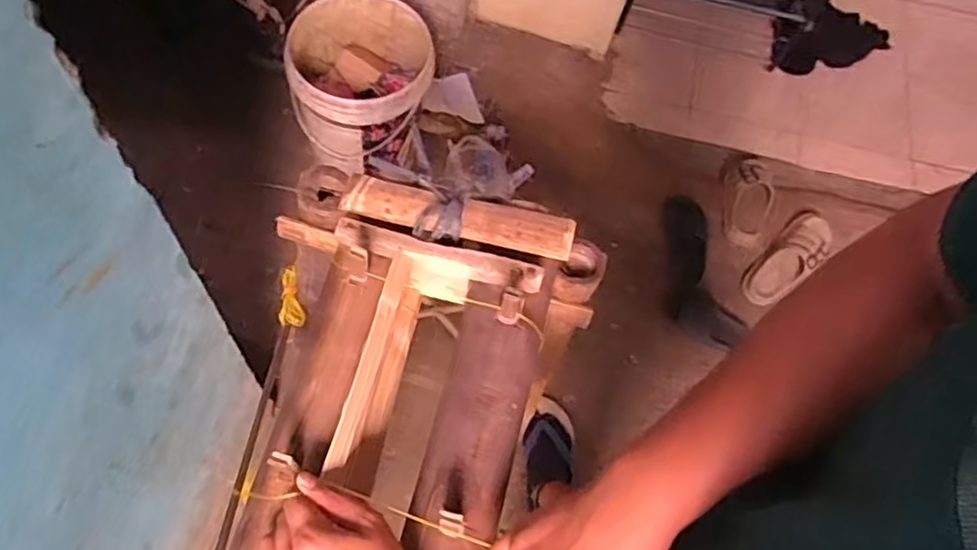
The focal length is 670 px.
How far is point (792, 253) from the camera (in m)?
1.582
